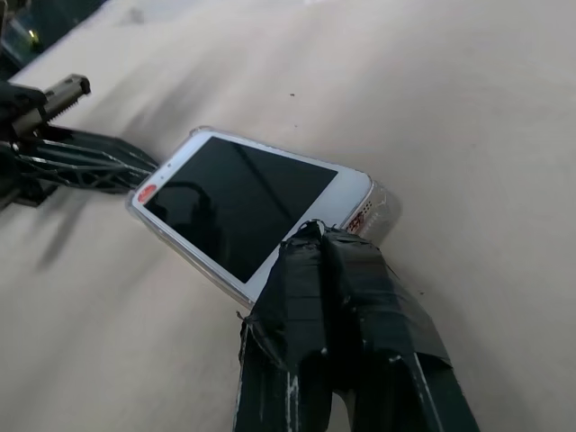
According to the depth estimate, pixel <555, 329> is 7 centimeters from the camera.
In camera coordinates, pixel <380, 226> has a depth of 11 centimeters.
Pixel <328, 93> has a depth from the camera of 15 centimeters.
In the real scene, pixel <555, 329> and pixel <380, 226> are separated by 5 centimeters, point to point.
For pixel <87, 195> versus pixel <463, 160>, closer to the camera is pixel <463, 160>.
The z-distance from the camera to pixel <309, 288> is 7 centimeters.
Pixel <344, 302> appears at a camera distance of 6 centimeters.
